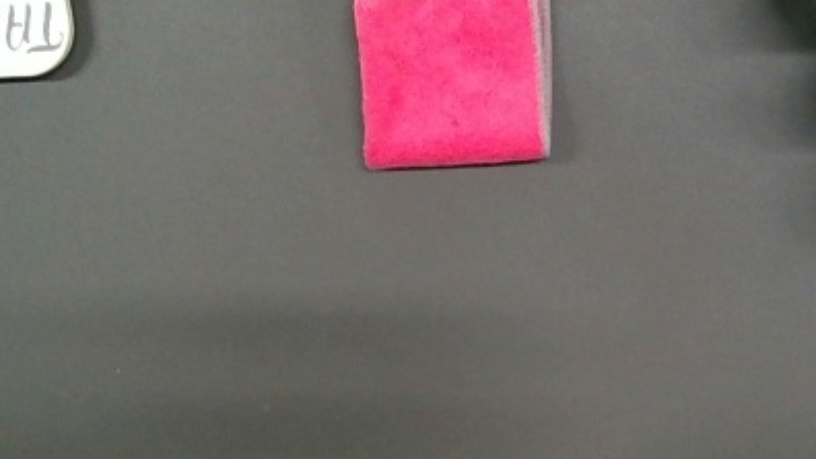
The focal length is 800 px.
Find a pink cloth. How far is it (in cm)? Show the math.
Location: (452, 44)
Opposite edges: (362, 73), (549, 63)
Size in pixels = sqrt((549 - 362)**2 + (73 - 63)**2) = 187 px
True size ~ 11.8 cm
Distance = focal length * true size / size in pixels = 800 * 11.8 / 187 = 50.5 cm
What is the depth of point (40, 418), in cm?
59.2
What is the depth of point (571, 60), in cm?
51.5
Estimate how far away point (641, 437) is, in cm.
57.1
